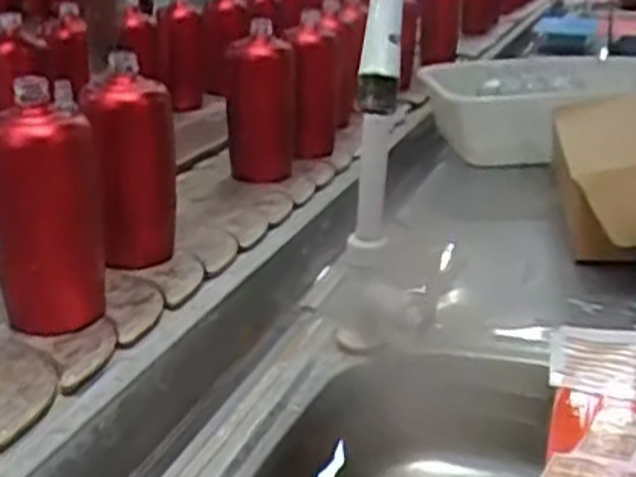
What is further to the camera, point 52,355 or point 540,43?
point 540,43

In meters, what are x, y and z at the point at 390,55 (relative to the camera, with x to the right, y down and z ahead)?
(0.040, -0.100, 0.490)

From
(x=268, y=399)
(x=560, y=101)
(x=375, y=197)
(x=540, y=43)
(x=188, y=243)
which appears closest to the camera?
(x=268, y=399)

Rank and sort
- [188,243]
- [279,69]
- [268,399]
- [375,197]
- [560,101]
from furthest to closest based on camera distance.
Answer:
[560,101]
[279,69]
[188,243]
[375,197]
[268,399]

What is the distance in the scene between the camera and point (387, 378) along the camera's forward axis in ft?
2.375

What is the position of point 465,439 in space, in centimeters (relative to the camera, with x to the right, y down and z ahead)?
(11.9, 16.3, 72.2)

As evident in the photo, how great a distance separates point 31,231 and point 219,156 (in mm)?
475

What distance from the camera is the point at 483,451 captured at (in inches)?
28.34

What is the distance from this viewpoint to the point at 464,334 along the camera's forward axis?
734mm

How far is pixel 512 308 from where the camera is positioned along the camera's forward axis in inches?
33.03

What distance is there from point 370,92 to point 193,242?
429mm

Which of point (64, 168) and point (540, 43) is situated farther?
point (540, 43)

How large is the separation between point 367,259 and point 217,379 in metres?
0.153

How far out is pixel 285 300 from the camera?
869 millimetres

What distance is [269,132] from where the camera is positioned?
3.487 ft

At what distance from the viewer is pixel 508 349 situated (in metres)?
0.724

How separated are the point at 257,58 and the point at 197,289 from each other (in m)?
0.354

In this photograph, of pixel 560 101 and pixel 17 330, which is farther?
pixel 560 101

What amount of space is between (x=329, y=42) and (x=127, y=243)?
479 millimetres

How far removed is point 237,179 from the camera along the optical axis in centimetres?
111.6

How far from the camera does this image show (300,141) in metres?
1.123

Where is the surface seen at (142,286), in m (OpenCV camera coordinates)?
(-0.152, 0.042, 0.776)

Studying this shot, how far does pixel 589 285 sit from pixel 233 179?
1.464 feet
